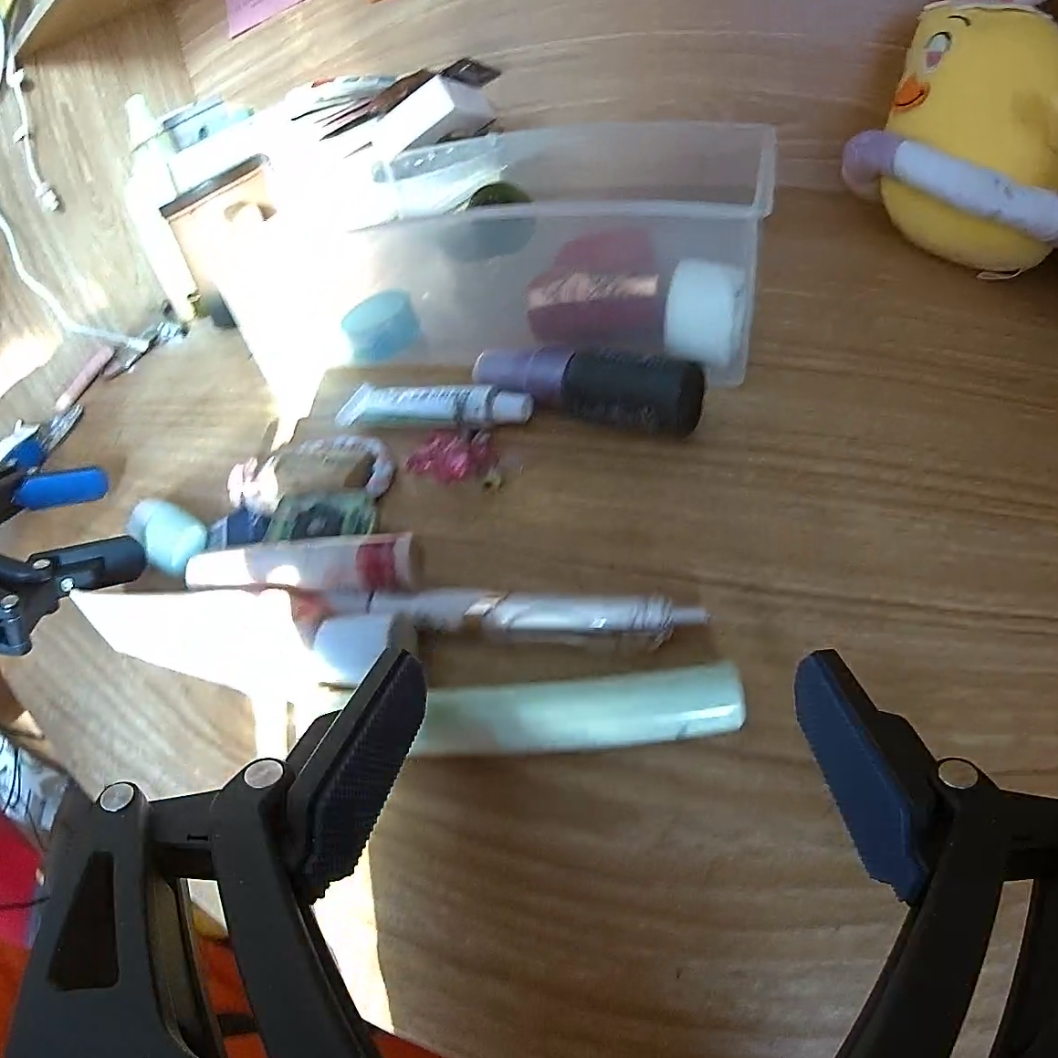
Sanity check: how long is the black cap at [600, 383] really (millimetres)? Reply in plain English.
The longest measurement of the black cap at [600, 383] is around 48 millimetres.
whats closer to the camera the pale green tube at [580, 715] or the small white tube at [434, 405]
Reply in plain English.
When the pale green tube at [580, 715] and the small white tube at [434, 405] are compared by distance to the camera, the closer is the pale green tube.
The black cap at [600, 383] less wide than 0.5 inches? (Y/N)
N
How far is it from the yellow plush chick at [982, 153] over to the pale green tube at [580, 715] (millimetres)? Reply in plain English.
Taking depth into account, the yellow plush chick at [982, 153] and the pale green tube at [580, 715] are 296 millimetres apart.
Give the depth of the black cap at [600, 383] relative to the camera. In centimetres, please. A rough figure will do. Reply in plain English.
The black cap at [600, 383] sits 19 centimetres from the camera.
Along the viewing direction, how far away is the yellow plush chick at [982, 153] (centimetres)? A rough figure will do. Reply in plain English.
The range from the camera to the yellow plush chick at [982, 153] is 19 centimetres.
